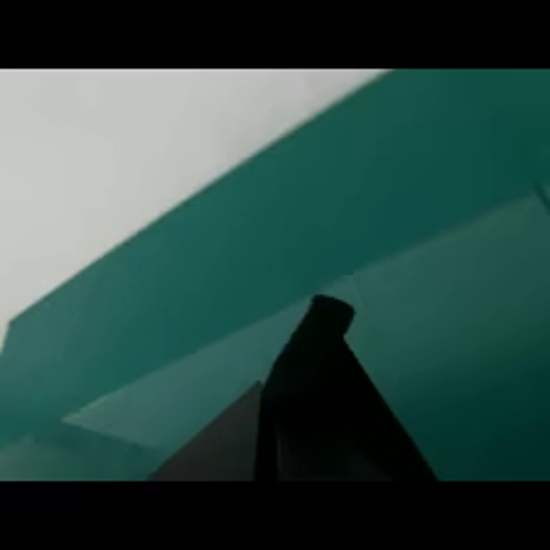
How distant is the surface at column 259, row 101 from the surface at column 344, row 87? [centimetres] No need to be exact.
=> ~8 centimetres
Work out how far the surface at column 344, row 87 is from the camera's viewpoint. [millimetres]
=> ~504 millimetres
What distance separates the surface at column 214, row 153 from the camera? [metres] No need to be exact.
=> ~0.58 metres
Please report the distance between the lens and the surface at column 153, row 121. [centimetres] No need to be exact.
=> ~55 centimetres
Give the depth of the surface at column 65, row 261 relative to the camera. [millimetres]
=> ~732 millimetres
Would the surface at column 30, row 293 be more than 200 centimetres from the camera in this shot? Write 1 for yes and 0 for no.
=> 0
